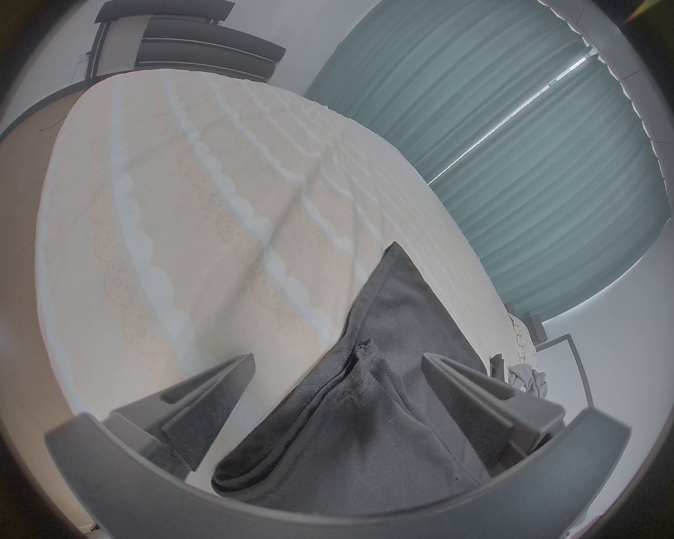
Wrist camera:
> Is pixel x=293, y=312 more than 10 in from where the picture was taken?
Nope
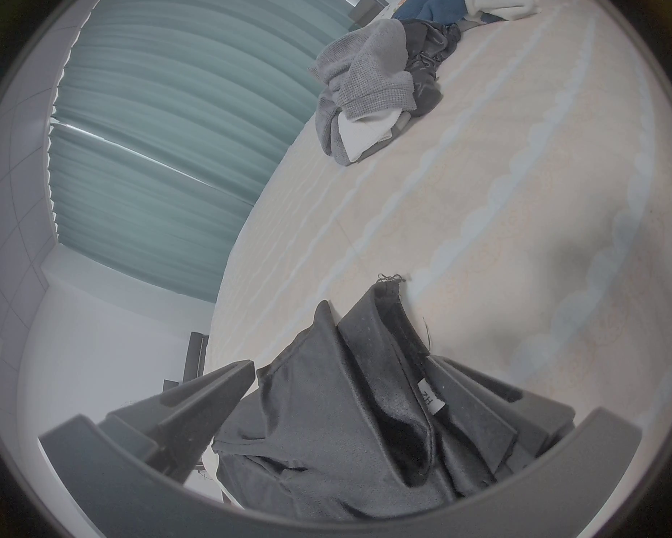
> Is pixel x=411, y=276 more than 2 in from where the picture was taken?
Yep
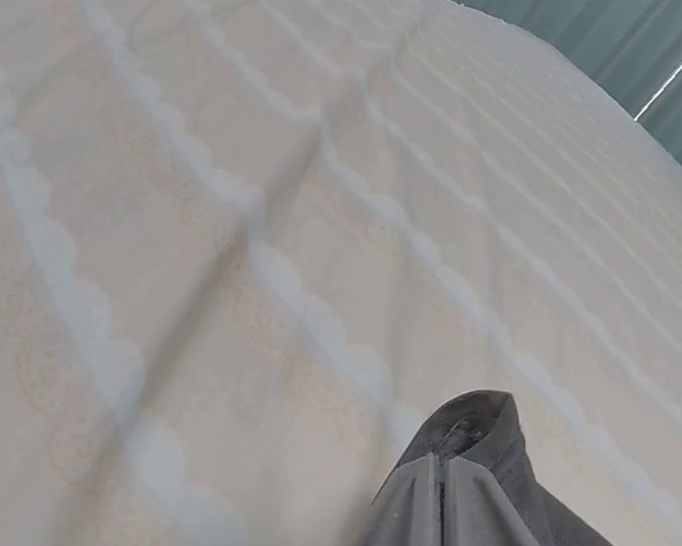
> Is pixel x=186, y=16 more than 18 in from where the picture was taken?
Nope
